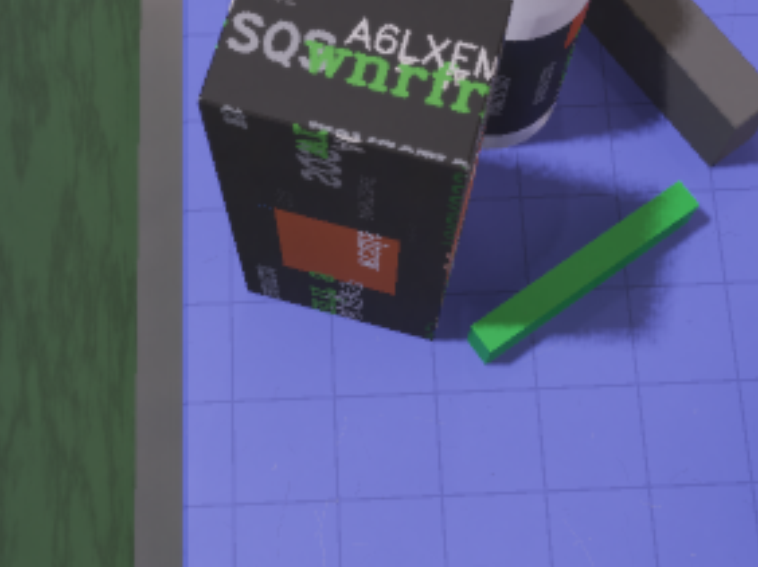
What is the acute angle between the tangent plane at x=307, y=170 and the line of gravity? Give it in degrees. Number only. 0
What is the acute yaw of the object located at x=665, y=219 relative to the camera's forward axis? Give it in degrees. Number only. 52
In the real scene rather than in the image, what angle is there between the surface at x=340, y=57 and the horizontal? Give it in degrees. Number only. 0
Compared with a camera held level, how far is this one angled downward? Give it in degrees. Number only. 74
